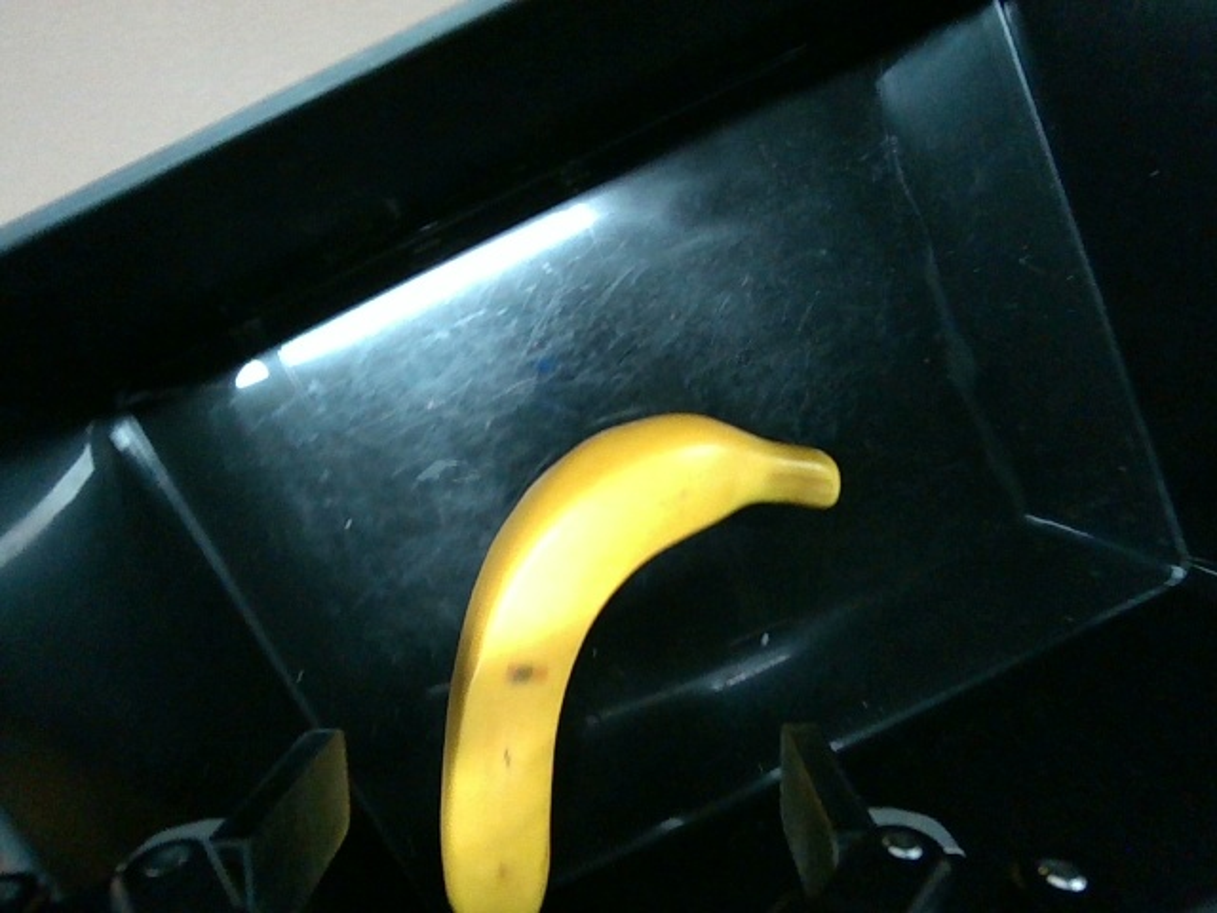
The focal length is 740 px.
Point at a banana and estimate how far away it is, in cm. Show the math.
Pixel: (656, 480)
Opposite edges: (441, 825), (731, 427)
Size in pixels = √((731 - 441)² + (825 - 427)²) = 492 px
Physical size ≈ 14.7 cm
Depth = focal length · physical size / size in pixels = 740 · 14.7 / 492 = 22.1 cm
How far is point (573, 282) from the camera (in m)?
0.230
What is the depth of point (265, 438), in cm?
23.1
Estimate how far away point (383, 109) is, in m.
0.140
